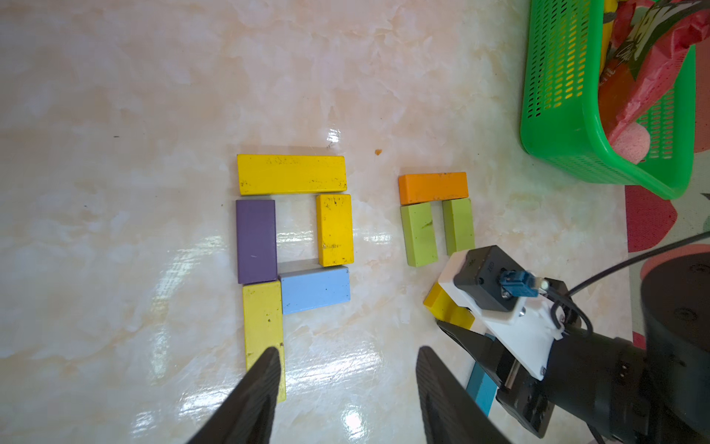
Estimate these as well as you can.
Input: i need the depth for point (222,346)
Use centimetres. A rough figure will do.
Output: About 19 centimetres
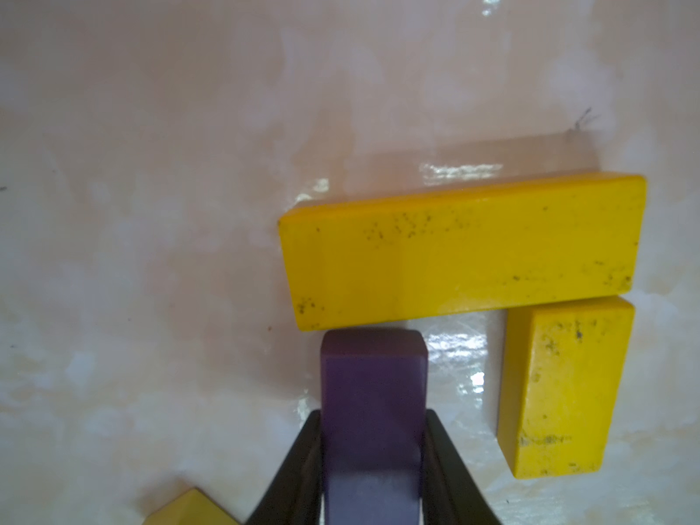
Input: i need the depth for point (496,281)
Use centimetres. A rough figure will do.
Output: About 7 centimetres
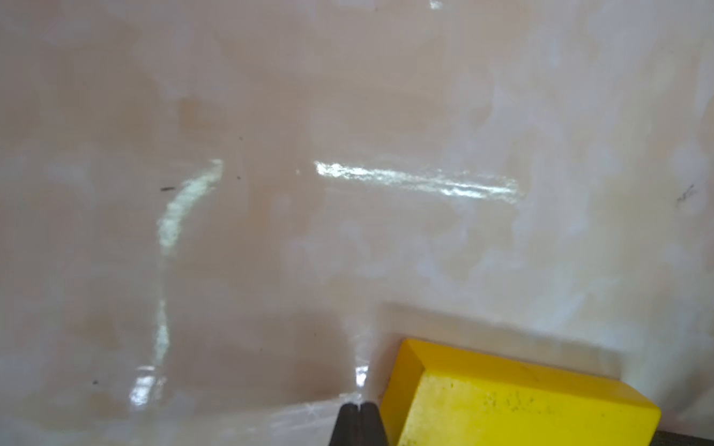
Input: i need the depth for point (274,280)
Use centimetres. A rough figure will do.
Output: About 9 centimetres
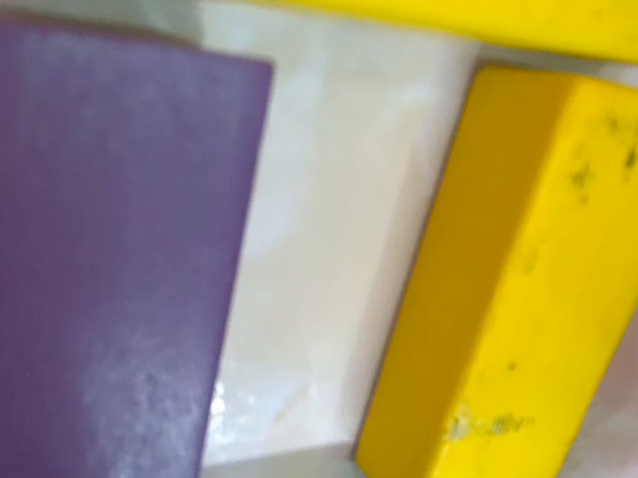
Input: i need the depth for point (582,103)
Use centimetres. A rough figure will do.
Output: About 8 centimetres
